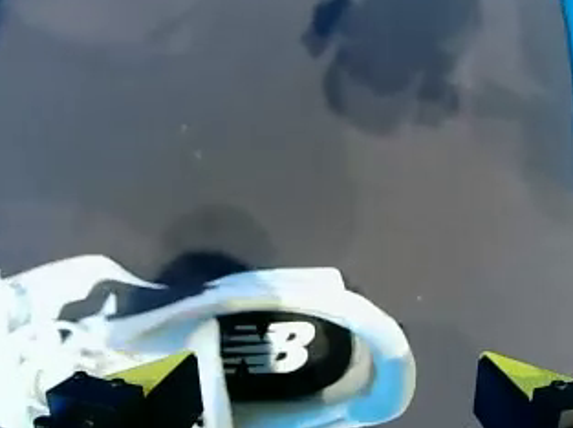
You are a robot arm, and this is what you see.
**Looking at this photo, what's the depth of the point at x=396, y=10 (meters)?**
0.295

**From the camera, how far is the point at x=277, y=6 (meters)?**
0.278

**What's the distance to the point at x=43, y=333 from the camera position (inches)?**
6.3

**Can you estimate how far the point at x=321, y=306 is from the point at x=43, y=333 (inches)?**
5.5

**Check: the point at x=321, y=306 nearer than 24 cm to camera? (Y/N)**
Y

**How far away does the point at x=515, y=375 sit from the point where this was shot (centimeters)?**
7.7

